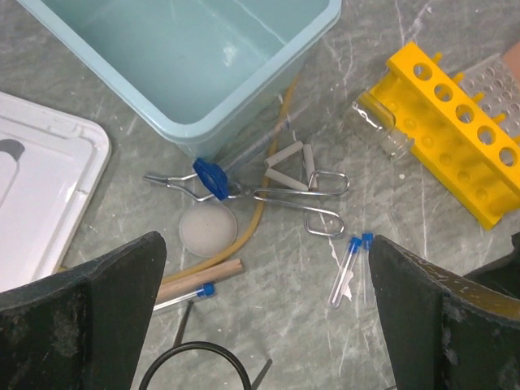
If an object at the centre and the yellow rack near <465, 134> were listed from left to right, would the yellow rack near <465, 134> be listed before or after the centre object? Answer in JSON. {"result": "after"}
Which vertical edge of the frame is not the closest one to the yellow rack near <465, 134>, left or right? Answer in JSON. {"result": "left"}
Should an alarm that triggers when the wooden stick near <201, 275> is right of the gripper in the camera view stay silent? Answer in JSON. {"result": "yes"}
